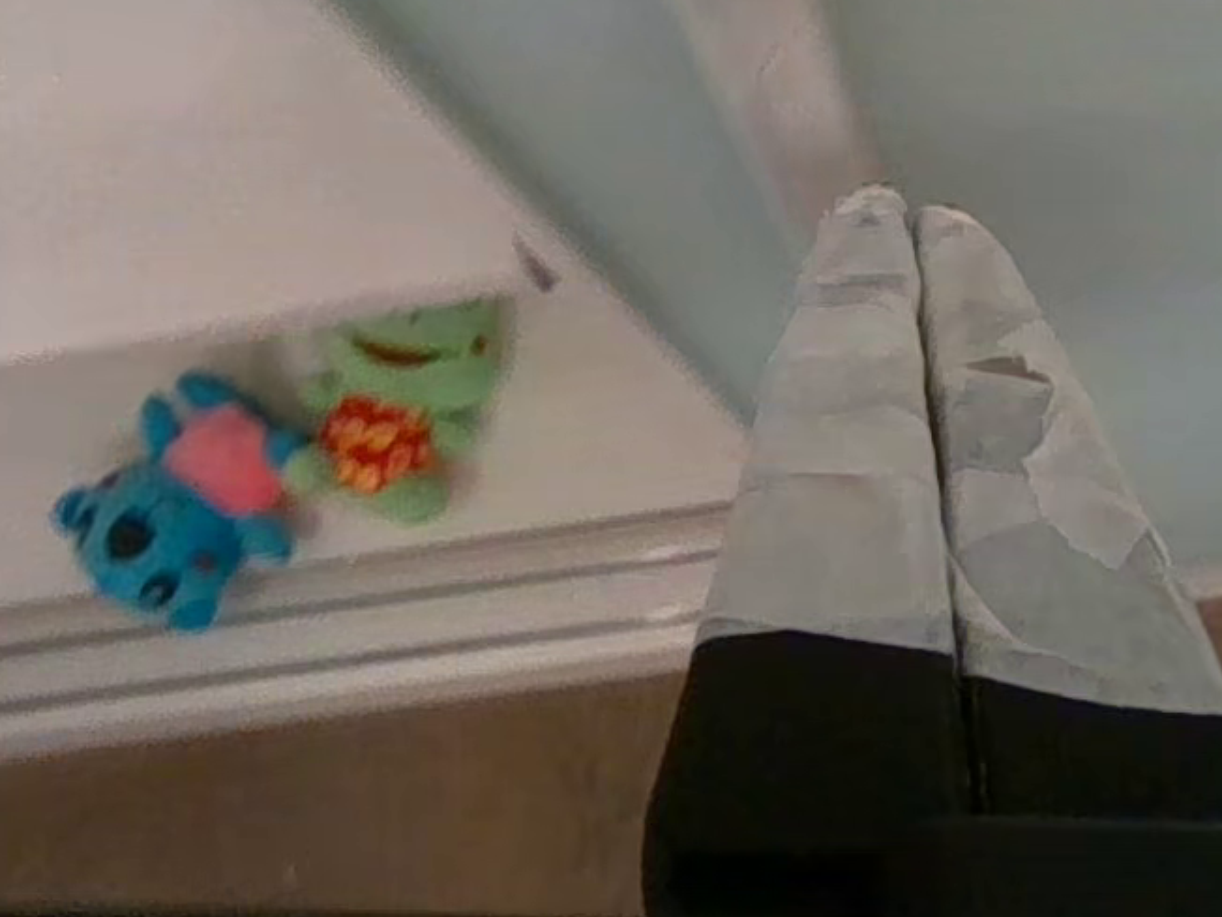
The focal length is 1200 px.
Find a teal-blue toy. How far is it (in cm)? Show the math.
Location: (165, 535)
Edge pixels: (112, 597), (269, 420)
Apparent span = sqrt((269 - 112)^2 + (597 - 420)^2) = 237 px
True span ≈ 15.9 cm
Depth = focal length * true span / apparent span = 1200 * 15.9 / 237 = 80.5 cm
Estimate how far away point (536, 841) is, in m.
0.891
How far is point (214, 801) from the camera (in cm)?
93.7
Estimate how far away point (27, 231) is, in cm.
46.0
